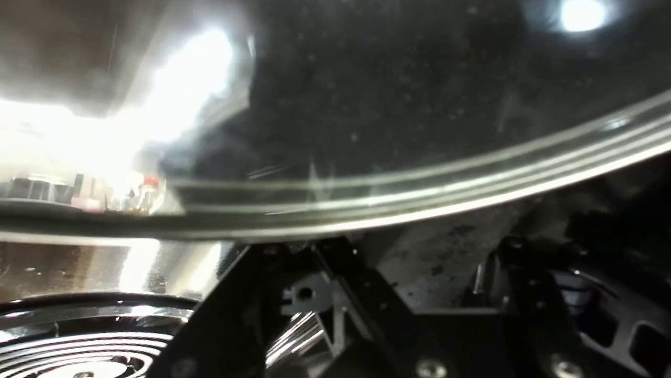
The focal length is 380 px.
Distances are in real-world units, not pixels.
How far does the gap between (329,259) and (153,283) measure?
0.18 metres

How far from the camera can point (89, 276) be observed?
0.22m

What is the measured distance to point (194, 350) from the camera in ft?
0.27

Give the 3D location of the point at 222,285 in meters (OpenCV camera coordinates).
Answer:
(-0.031, 0.026, 0.105)

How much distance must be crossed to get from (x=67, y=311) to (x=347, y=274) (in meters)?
0.22

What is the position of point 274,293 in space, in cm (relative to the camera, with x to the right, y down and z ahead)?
(-1.7, 2.9, 10.7)

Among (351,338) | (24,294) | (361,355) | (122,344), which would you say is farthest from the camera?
(122,344)

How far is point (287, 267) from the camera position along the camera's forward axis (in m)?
0.12

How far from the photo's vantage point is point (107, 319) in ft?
0.84

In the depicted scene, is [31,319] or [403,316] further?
[31,319]

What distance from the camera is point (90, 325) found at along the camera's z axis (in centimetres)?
25.2

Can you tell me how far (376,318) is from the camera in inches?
3.38

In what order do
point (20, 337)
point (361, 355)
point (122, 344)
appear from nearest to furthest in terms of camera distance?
point (361, 355) < point (20, 337) < point (122, 344)

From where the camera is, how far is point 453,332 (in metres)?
0.09

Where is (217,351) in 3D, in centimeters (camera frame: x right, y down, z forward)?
(-2.6, 3.4, 8.2)

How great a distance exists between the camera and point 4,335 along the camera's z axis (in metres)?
0.23

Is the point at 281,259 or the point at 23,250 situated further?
the point at 23,250

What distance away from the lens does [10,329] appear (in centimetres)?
23.3

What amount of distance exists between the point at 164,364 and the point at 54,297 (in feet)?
0.66

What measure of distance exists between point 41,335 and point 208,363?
0.776 ft

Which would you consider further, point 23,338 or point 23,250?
point 23,338

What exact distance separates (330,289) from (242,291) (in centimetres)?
2.4

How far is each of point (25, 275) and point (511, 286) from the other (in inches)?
9.16
